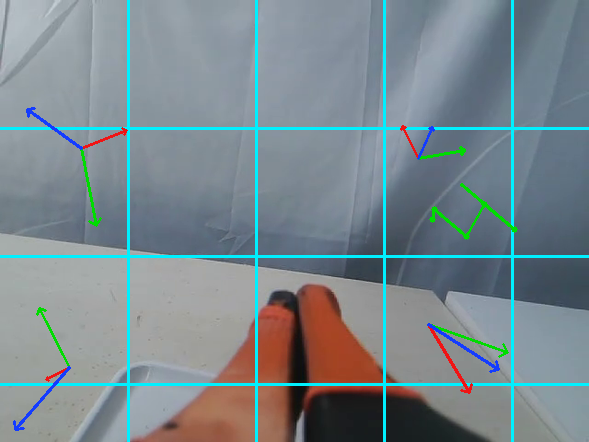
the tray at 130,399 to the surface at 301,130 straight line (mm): 483
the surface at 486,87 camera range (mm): 747
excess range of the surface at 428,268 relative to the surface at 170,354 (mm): 380
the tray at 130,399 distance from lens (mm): 405
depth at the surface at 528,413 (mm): 491
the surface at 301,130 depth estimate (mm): 755
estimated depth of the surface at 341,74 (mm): 729
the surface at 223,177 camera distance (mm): 773
